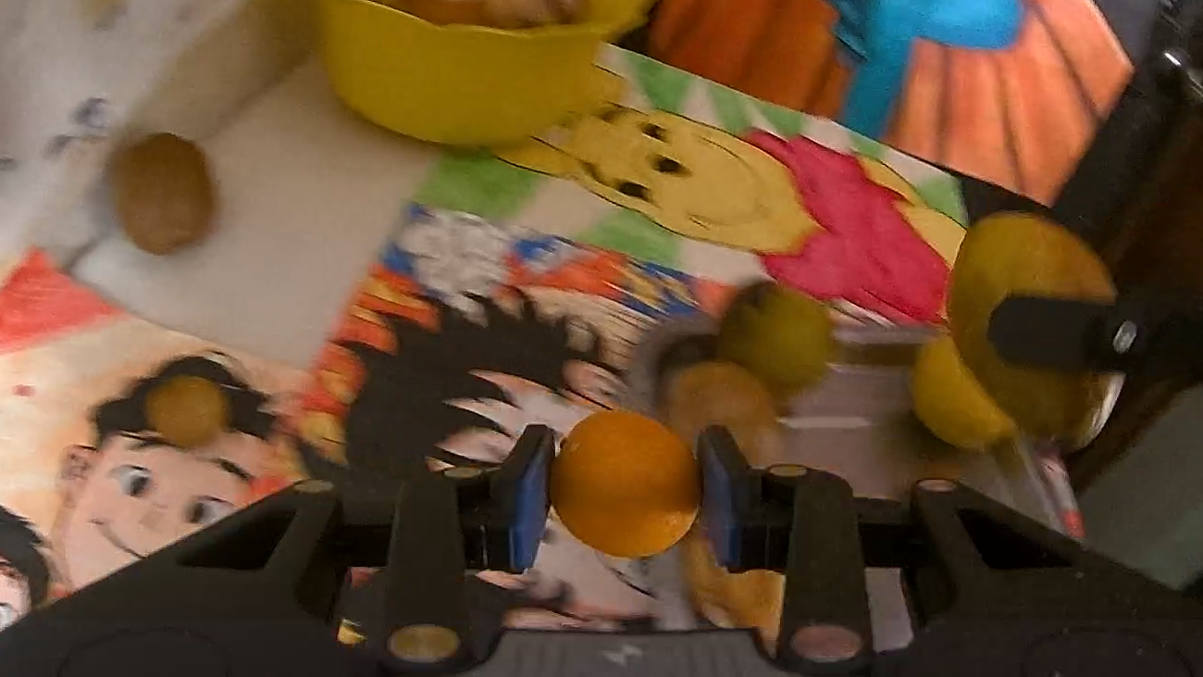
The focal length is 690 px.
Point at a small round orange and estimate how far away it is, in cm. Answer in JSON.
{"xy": [626, 481], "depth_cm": 13.3}
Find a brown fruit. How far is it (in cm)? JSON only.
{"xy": [164, 192], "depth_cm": 25.9}
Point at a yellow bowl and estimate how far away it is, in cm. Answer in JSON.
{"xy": [457, 83], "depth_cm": 33.8}
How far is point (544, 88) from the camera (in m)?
0.365
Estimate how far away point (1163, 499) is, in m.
0.599
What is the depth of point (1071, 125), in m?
0.749
